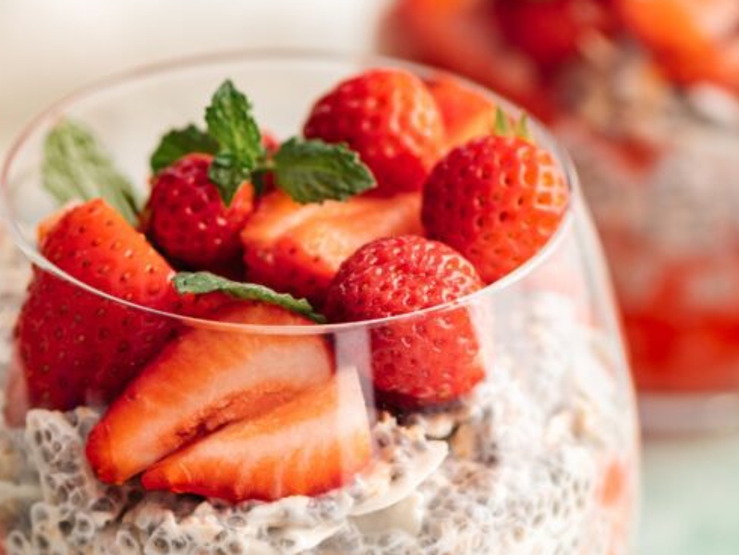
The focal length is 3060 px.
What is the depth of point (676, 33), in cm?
50.4
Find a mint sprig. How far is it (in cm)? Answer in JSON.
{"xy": [255, 160], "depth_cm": 41.1}
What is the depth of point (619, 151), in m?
0.508
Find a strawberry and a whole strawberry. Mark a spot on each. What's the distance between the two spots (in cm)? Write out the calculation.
Strawberry: pixel (205, 386), depth ≈ 38.6 cm
Whole strawberry: pixel (86, 317), depth ≈ 39.2 cm
Offset in the image plane ≈ 1.8 cm
Depth offset = 39.2 − 38.6 = 0.6 cm
Distance = √(offset in the image plane² + depth offset²) = √(1.8² + 0.6²) = 1.9 cm
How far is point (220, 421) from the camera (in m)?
0.385
